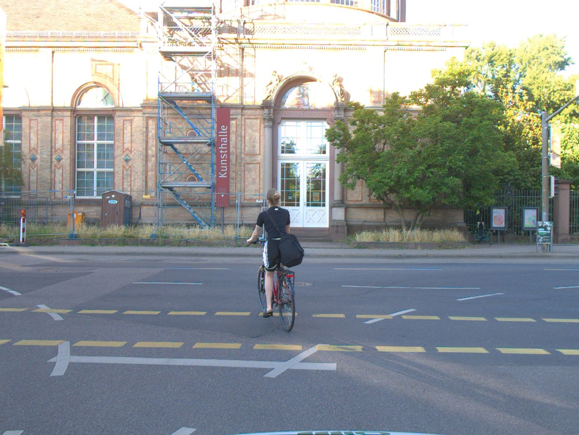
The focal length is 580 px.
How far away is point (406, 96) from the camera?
96.9ft

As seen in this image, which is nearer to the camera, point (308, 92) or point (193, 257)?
point (193, 257)

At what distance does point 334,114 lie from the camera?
29214mm

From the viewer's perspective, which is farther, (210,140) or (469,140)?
(210,140)

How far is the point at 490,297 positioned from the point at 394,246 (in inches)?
572

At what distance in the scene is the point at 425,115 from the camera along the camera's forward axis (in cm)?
2942

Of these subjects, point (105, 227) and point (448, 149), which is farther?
point (105, 227)

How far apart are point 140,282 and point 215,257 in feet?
30.2

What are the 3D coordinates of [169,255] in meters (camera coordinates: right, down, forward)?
(-4.62, 1.37, 22.68)

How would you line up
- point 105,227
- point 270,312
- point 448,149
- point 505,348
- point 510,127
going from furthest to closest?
1. point 510,127
2. point 105,227
3. point 448,149
4. point 270,312
5. point 505,348

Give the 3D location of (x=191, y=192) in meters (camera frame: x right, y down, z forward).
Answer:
(-4.24, -1.04, 25.65)

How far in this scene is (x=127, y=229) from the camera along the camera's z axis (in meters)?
25.9

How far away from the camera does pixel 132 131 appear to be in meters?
30.7

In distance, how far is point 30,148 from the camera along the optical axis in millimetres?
31116

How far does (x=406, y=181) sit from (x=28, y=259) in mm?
14647

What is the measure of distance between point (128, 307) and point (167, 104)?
21.5 m

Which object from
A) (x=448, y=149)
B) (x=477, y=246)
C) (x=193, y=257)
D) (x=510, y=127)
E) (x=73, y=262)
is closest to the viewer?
(x=73, y=262)

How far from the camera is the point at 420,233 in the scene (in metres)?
25.6

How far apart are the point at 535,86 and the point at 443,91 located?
37.2m

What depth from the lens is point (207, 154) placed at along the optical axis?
29705mm

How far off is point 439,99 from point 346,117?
17.7 feet

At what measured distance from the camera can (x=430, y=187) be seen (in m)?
24.7

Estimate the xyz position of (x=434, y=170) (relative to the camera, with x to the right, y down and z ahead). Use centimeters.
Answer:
(599, -184, 2401)
